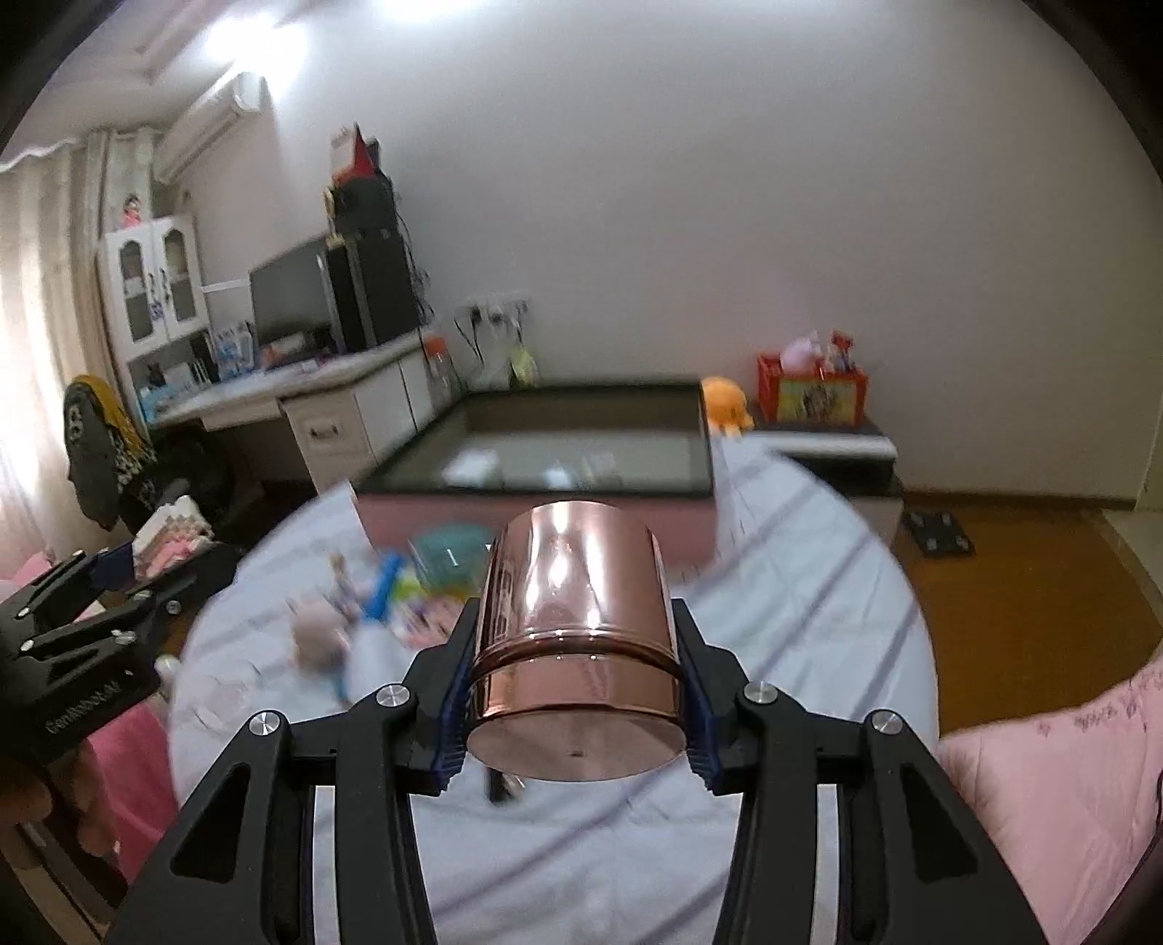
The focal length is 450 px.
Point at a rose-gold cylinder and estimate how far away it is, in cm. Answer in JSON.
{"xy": [575, 677], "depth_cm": 7.7}
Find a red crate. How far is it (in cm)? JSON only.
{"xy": [789, 398], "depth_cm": 116.2}
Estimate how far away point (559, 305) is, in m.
1.378
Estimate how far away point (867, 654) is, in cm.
20.0
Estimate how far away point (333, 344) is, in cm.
144.1
